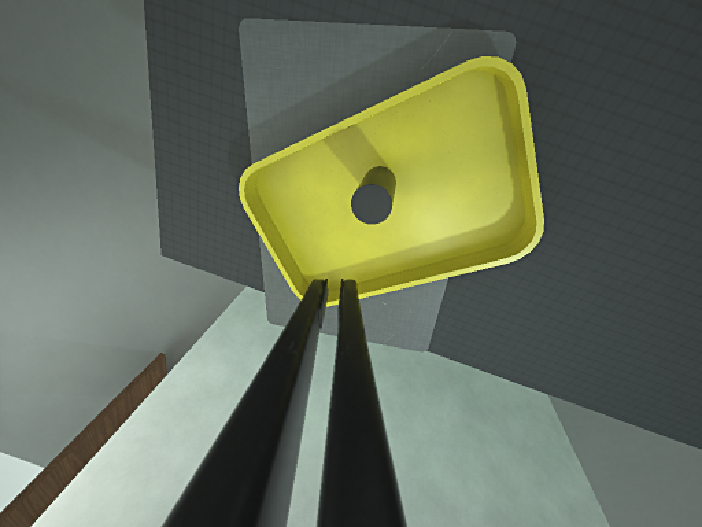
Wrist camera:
Q: how far away is the tray at x=439, y=177 from the cylinder at x=374, y=196
A: 10.2 cm
Q: how far away is the point at x=52, y=276 from the point at x=624, y=39
A: 237.9 cm
Q: how far away is the point at x=111, y=41 from the point at x=620, y=187
A: 145.0 cm
